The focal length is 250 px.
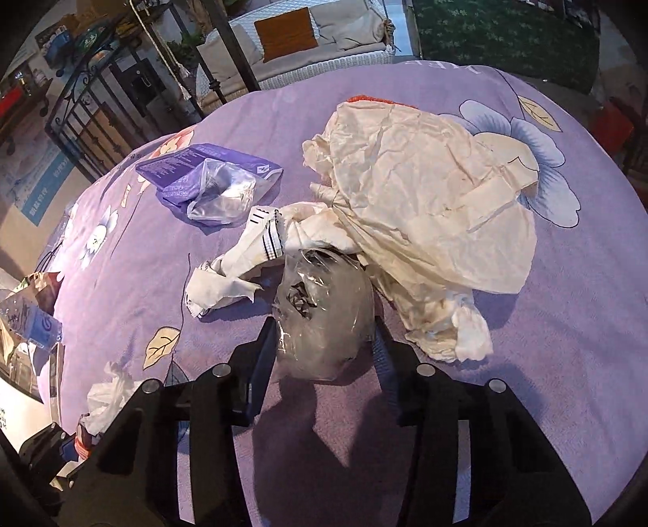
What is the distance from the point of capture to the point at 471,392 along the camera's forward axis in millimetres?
64

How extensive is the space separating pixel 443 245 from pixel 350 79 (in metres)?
0.251

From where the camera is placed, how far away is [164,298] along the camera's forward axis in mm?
181

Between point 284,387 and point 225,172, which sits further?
point 225,172

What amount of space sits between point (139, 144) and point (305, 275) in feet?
4.056

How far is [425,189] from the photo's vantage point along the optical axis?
108mm

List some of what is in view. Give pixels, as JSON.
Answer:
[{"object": "clear plastic bag", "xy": [320, 312]}]

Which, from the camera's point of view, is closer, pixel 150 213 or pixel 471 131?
pixel 471 131

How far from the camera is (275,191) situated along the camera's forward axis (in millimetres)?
203

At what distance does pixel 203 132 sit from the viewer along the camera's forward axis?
0.289 metres

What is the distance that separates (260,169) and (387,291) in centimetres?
16.6

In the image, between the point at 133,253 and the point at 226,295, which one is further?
the point at 133,253

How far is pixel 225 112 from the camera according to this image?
11.68 inches

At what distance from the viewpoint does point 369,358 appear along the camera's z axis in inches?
4.71

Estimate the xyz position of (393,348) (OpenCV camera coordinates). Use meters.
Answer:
(0.026, 0.033, 0.089)

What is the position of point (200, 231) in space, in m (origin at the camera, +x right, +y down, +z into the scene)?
(-0.112, -0.028, 0.203)

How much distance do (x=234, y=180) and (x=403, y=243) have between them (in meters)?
0.158

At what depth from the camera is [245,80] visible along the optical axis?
600mm
